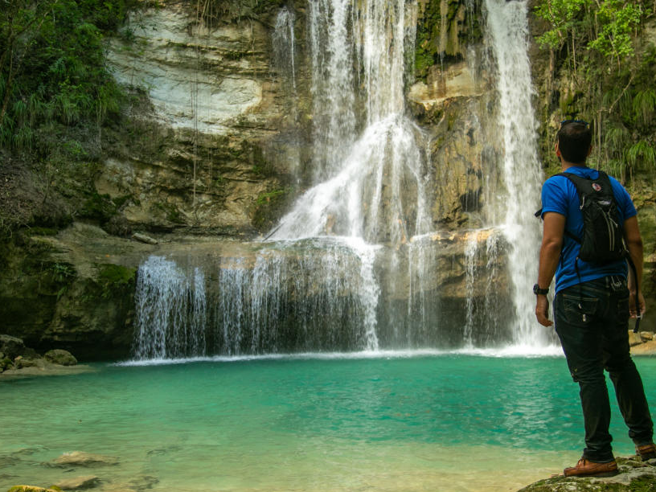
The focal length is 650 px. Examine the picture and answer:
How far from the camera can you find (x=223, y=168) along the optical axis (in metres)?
16.3

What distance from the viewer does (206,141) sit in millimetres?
16208

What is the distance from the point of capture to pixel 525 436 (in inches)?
210

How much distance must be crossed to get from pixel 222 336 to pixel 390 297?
333 centimetres

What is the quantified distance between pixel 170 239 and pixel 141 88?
4111 millimetres

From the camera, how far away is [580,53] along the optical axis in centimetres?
1432

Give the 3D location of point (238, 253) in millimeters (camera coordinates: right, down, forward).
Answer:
(-1747, 143, 12729)

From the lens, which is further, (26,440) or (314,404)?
(314,404)

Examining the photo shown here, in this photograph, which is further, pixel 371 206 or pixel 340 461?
pixel 371 206

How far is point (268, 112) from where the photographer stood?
55.1ft

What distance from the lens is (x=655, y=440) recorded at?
16.3ft

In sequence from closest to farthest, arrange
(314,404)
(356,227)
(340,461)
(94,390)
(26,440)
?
(340,461), (26,440), (314,404), (94,390), (356,227)

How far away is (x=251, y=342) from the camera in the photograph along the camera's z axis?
1270cm

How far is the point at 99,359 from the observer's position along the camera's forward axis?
1234 cm

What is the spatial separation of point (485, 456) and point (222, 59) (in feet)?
46.6

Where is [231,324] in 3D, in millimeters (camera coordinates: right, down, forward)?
(-1838, 1492, 12553)

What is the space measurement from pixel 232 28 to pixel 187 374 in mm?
10258

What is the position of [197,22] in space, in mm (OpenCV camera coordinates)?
(-3385, -5780, 16675)

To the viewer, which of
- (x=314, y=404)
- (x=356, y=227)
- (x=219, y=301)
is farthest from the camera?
(x=356, y=227)

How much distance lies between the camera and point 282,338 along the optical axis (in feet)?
41.8

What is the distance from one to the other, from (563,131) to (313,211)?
12.8 m

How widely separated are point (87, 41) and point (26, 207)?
15.3 feet

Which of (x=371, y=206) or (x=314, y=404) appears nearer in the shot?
(x=314, y=404)
